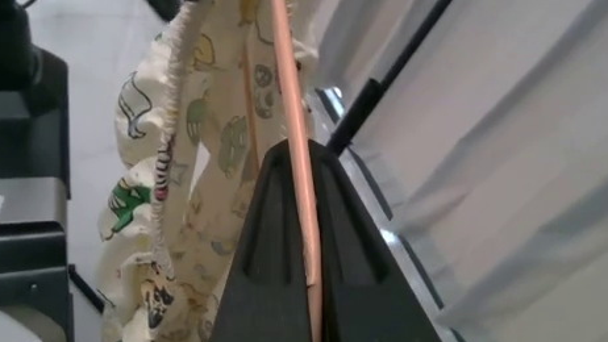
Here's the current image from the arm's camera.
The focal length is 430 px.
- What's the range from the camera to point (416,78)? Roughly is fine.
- Close to 179 centimetres.
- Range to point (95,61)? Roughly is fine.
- That's 166 centimetres.
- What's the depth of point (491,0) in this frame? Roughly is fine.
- About 153 centimetres.
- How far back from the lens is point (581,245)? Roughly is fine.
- Approximately 127 centimetres.
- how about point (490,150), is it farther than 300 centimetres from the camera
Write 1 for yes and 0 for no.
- 0
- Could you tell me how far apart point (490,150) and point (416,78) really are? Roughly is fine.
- Estimated: 44 centimetres.
